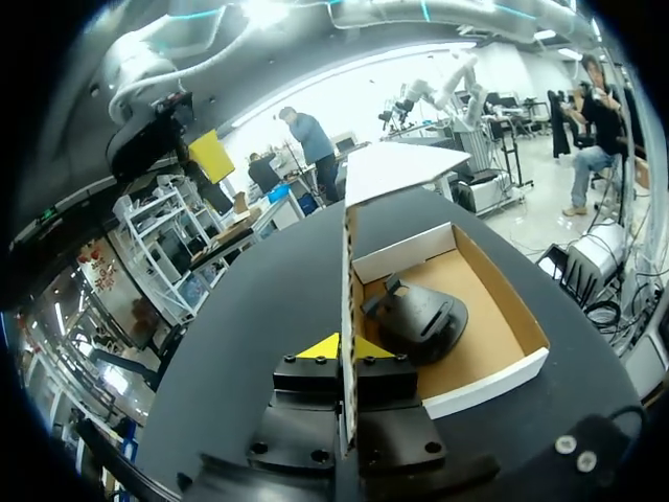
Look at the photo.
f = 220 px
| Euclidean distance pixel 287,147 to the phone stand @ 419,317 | 4.5 m. |
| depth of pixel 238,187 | 4.0 m. |
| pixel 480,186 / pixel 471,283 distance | 1.5 m. |
